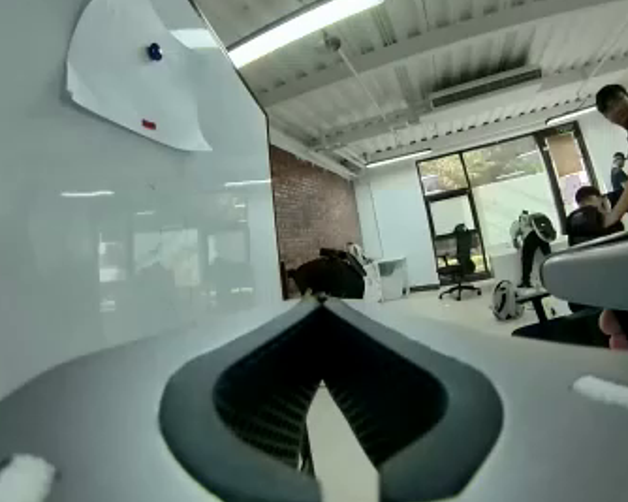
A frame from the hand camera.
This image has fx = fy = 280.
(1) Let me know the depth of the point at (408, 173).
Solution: About 4.82 metres.
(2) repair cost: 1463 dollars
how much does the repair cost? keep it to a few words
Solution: 1463 dollars
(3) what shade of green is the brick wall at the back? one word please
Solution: red-brown
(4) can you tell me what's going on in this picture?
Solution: a gripper's view of a bright room with a whiteboard on the left, a brick wall at the back, and a few people near big windows on the right.
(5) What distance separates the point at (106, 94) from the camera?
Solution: About 0.25 metres.
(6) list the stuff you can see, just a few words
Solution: whiteboard, paper, brick wall, office chair, windows, people, backpack
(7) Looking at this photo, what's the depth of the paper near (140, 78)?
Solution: About 0.30 metres.
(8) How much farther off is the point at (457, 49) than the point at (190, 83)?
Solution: About 1.76 metres.
